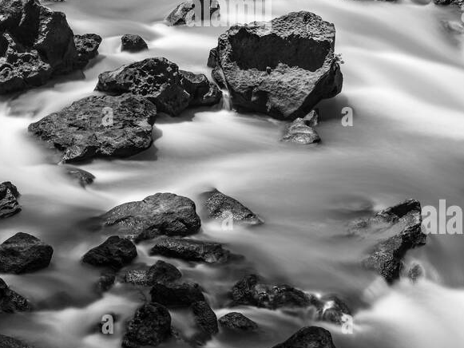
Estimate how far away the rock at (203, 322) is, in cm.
555.9
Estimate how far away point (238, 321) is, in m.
5.594
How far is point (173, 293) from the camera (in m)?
5.711
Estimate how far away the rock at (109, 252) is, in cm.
628.1
